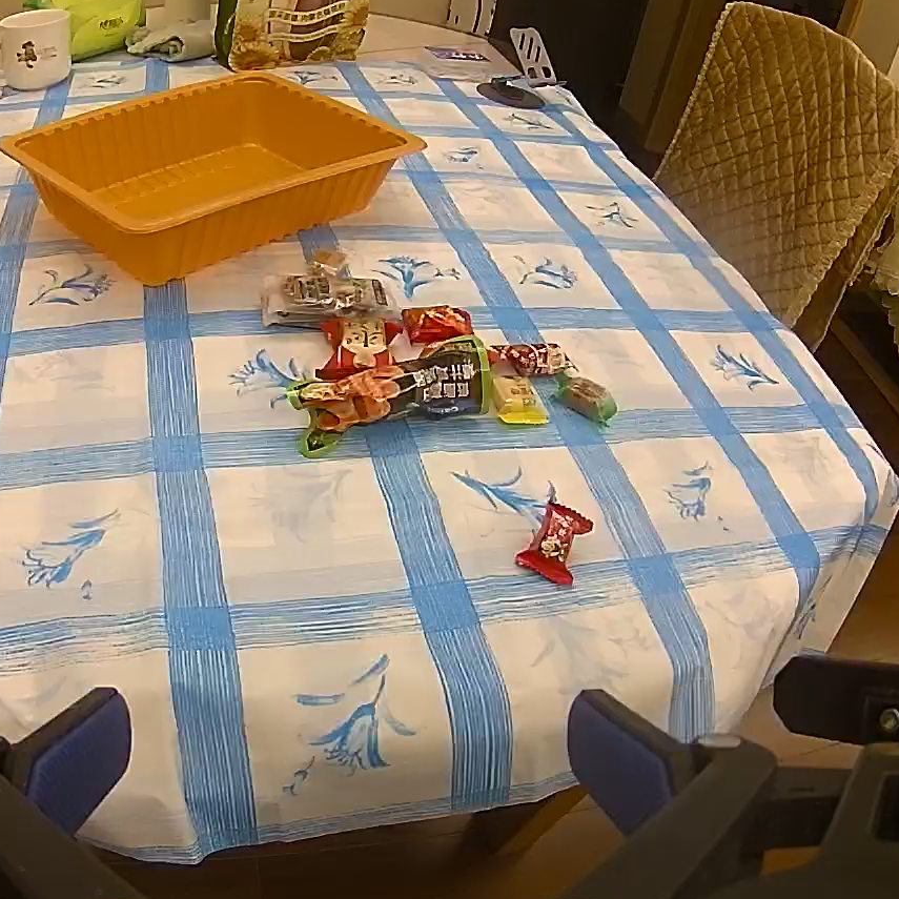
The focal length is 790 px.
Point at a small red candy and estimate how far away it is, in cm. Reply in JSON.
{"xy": [548, 552], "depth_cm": 38.4}
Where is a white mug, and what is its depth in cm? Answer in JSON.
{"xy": [34, 59], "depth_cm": 71.6}
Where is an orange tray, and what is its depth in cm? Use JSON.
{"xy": [186, 178], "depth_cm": 61.6}
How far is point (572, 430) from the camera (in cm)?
46.5
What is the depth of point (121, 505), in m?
0.382
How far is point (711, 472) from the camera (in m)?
0.457
